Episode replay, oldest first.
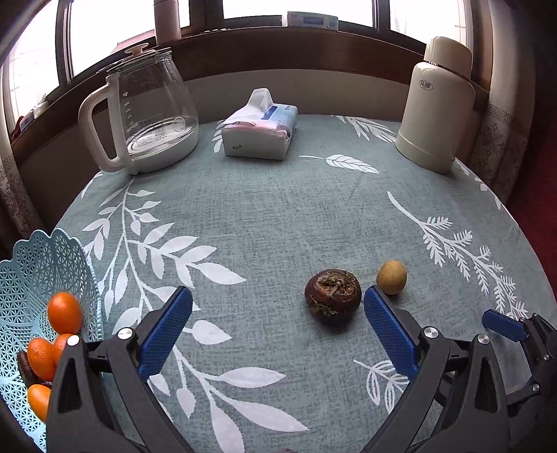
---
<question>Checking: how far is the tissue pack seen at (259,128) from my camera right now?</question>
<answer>10.3in</answer>
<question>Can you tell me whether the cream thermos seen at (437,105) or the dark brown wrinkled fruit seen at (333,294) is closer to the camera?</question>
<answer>The dark brown wrinkled fruit</answer>
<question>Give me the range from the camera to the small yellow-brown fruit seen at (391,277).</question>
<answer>5.6in</answer>
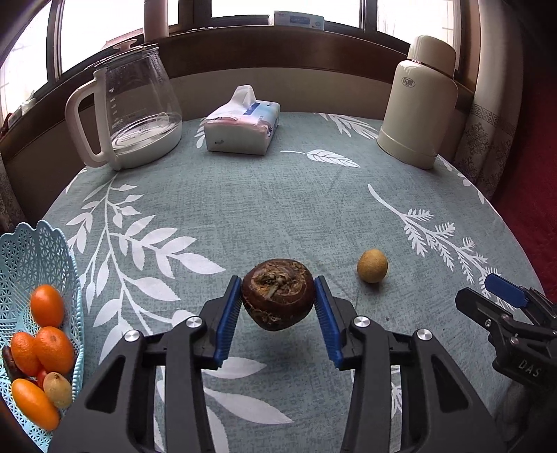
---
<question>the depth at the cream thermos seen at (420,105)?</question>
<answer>9.6in</answer>
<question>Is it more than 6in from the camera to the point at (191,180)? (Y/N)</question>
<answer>Y</answer>
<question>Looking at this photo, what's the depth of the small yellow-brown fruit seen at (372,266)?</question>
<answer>5.9in</answer>
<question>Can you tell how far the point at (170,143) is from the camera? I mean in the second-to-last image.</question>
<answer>11.2in</answer>
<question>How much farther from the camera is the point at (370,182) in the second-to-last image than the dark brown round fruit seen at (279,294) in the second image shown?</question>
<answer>5.7in</answer>
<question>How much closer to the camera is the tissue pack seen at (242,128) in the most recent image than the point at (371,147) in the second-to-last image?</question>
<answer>2.5in</answer>
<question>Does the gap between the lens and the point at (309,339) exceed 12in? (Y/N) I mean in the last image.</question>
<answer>N</answer>
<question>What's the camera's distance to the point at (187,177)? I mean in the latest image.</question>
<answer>9.5in</answer>
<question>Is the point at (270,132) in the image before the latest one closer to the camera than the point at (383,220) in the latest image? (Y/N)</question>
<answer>N</answer>
